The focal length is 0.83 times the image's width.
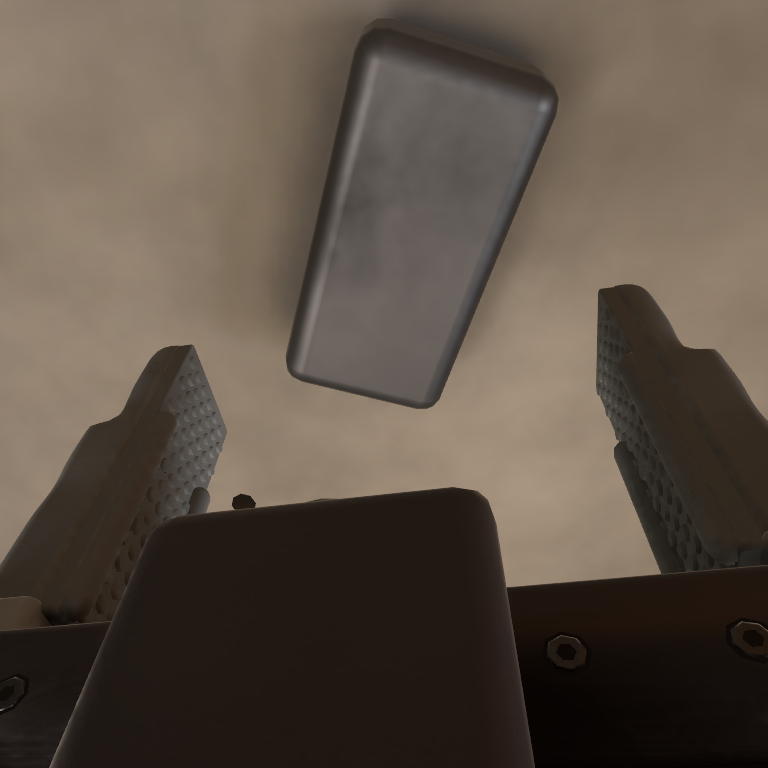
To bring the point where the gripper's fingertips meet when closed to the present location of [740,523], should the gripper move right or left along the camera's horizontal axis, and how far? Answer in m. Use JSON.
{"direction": "right", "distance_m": 0.044}

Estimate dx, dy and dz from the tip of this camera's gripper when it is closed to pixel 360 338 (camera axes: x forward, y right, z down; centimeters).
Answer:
(6.3, -1.1, -1.1)

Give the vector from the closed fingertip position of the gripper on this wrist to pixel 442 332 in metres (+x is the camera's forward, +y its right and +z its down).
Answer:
(0.061, 0.017, -0.013)

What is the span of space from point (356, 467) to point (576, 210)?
15.0cm

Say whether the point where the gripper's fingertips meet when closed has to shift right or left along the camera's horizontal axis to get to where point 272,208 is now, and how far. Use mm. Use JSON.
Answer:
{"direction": "left", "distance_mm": 43}

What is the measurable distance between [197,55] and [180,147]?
0.099 ft

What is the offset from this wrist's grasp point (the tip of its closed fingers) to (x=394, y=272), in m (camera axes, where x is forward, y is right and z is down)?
(0.048, 0.000, -0.031)

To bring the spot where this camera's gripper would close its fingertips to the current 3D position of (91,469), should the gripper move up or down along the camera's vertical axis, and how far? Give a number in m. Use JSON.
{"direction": "down", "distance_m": 0.020}

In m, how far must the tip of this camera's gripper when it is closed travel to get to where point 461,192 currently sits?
0.07

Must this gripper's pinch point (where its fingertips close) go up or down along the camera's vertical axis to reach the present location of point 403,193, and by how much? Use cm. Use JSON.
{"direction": "up", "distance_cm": 5.2}

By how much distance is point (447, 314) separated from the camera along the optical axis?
0.21 m

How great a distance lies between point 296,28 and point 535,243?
108 mm

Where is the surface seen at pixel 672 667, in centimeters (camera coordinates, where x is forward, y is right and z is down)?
(6.2, 2.8, 2.7)

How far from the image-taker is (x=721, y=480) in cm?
9.3

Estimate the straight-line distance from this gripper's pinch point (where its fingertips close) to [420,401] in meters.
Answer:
0.08

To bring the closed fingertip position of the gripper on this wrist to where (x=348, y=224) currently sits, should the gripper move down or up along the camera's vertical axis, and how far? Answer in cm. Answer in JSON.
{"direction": "up", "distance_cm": 4.4}

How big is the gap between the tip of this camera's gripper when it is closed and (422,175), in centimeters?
6.4

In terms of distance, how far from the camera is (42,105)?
213mm

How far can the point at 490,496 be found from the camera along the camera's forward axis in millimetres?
312

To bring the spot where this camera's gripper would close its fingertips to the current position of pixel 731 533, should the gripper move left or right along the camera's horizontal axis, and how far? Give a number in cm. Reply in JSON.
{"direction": "right", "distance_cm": 4.3}
